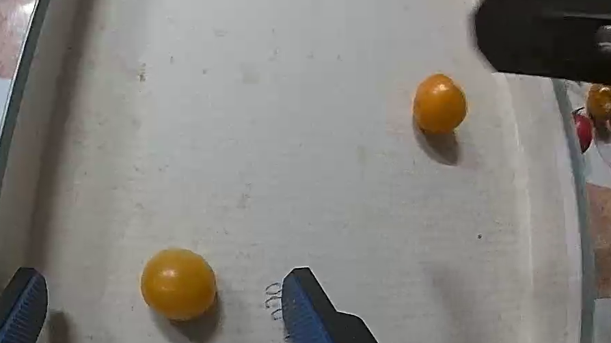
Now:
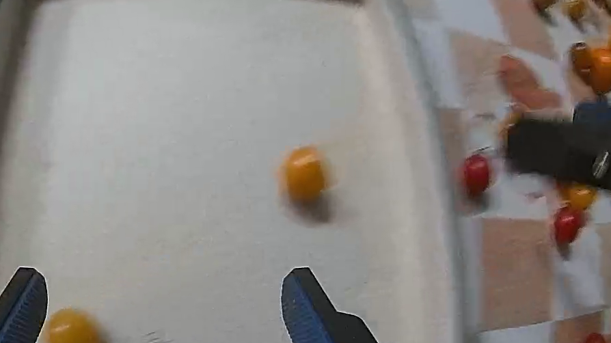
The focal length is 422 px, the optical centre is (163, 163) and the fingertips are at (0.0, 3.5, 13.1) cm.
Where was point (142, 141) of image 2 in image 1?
[253, 55]
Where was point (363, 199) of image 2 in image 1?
[487, 143]
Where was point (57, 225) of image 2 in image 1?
[150, 145]
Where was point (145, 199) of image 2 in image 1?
[261, 119]
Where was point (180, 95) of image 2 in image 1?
[293, 12]
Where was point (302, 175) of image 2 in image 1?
[438, 104]
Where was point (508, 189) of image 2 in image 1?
[596, 156]
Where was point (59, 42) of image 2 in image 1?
out of view
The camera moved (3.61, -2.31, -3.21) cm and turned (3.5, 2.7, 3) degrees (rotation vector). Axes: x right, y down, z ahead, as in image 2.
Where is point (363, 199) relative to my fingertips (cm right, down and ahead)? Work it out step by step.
Match in image 1: (487, 143)
Lens distortion: too large to triangulate
Depth ≈ 18.0 cm
Right of the camera ≈ 9.3 cm
Down from the camera ≈ 1.7 cm
From the fingertips = (right, down, depth) - fingertips = (9.3, 1.7, 18.0) - (0.0, 3.5, 13.1) = (9.3, -1.8, 4.9) cm
If I closed now, would that point be between the fingertips? no
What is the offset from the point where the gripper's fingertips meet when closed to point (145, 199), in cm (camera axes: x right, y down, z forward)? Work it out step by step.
Match in image 1: (261, 119)
Lens distortion: small
With the camera's turn undone = (261, 119) rotated by (-3.5, -2.7, -3) degrees = (238, 141)
Disparity in x = 238 - 145 = 93 px
Pixels from centre = 238 - 163 = 75 px
Depth = (focal length · move right - pixels from centre · move ahead) / disparity = (422 · 3.61 - 75 · (-3.21)) / 93 = (1523.42 - (-240.75)) / 93 = 1764.17 / 93 = 19.0 cm
Right of the camera = (x - centre x) · depth / focal length = (145 - 163) · 19.0 / 422 = -0.8 cm
Down from the camera = (y - centre y) · depth / focal length = (199 - 163) · 19.0 / 422 = 1.6 cm
From the fingertips = (right, down, depth) - fingertips = (-0.8, 1.6, 19.0) - (0.0, 3.5, 13.1) = (-0.8, -1.9, 5.9) cm
If I closed now, would that point be between the fingertips? no
